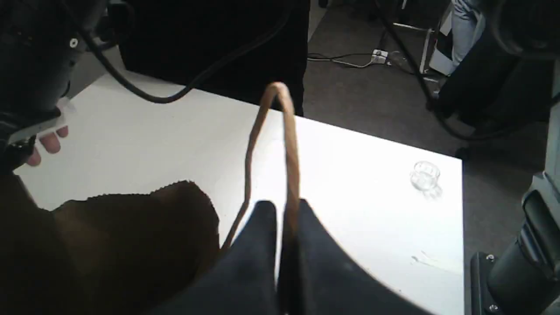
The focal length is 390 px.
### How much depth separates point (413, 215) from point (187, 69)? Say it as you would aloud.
Twenty-three centimetres.

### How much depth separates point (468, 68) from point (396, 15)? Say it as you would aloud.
One hundred thirty-three centimetres.

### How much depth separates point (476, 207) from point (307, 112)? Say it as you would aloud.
Forty-five centimetres.

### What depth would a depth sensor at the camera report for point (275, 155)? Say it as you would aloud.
Sixty-eight centimetres.

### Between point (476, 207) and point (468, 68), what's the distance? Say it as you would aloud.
Fifty-nine centimetres.

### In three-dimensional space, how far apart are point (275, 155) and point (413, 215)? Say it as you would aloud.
Twenty-four centimetres.

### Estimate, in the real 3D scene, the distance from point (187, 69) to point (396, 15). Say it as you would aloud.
Two hundred sixty-two centimetres.

